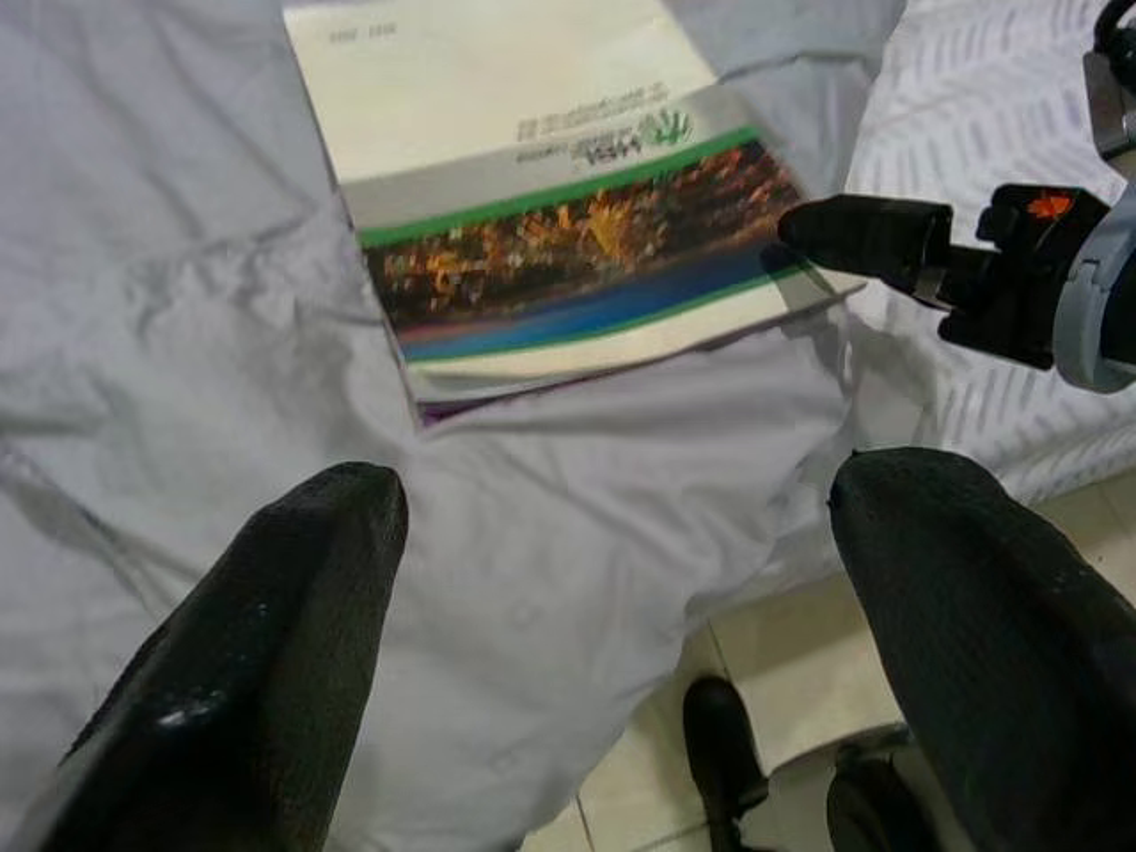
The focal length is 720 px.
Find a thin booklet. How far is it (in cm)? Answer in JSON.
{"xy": [565, 203], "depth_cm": 33.8}
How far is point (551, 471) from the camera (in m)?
0.280
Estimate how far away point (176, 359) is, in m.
0.243
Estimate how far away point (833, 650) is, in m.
0.793
